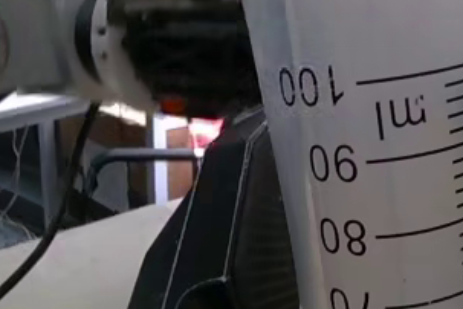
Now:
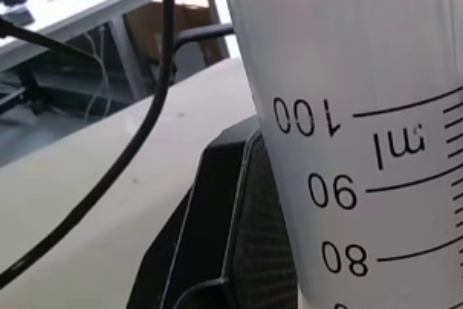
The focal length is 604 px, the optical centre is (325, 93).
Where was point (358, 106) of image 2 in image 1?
moved
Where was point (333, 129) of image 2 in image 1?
moved
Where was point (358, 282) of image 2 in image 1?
moved
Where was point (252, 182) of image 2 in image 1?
on the gripper
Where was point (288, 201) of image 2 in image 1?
on the gripper
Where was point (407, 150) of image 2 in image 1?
moved
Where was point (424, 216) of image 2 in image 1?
moved
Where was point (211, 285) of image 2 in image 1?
on the gripper
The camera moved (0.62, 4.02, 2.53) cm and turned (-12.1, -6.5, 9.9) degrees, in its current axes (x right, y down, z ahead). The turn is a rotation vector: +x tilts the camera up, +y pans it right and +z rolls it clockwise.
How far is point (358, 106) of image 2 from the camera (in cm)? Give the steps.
Match in image 1: it moved, so can't triangulate
Depth by eye: about 7.3 cm
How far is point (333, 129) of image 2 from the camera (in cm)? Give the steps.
Match in image 1: it moved, so can't triangulate
Depth by eye: about 7.4 cm
